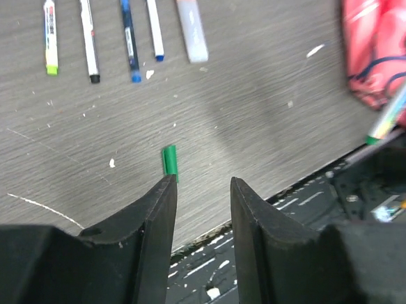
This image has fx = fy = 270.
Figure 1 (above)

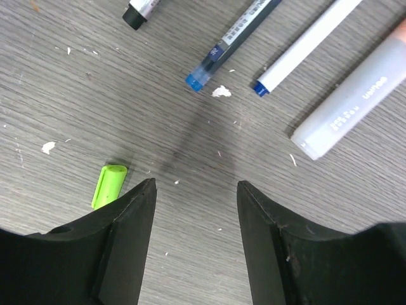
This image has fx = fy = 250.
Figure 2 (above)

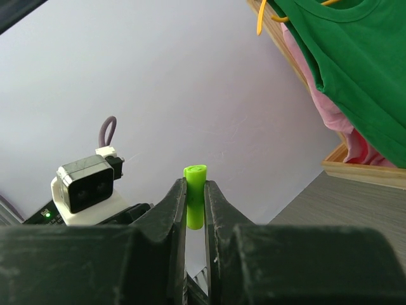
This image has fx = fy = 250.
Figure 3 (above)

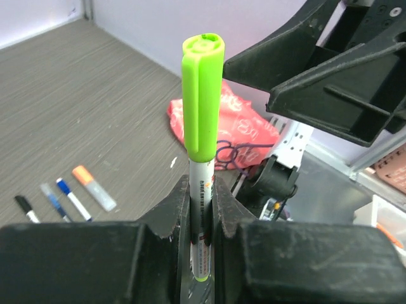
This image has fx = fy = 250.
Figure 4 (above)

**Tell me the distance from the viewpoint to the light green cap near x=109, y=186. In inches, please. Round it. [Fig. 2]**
6 in

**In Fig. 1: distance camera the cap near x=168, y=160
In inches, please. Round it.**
12 in

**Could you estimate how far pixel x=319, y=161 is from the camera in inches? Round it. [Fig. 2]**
6 in

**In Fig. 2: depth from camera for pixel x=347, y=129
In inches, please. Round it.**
6 in

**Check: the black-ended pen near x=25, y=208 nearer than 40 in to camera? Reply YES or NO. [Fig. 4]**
YES

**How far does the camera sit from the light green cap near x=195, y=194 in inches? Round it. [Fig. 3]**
6 in

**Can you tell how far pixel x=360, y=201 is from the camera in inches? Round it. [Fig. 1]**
15 in

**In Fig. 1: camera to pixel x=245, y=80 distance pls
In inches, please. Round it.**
13 in

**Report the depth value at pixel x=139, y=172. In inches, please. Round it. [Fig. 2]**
6 in

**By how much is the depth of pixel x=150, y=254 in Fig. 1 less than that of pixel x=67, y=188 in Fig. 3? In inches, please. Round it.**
5 in

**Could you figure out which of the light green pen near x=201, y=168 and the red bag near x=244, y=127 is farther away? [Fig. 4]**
the red bag

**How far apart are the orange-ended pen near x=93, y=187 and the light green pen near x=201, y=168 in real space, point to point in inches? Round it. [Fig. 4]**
18 in

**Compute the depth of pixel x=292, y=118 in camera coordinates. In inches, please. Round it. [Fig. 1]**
14 in

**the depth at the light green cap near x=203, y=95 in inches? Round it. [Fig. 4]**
3 in

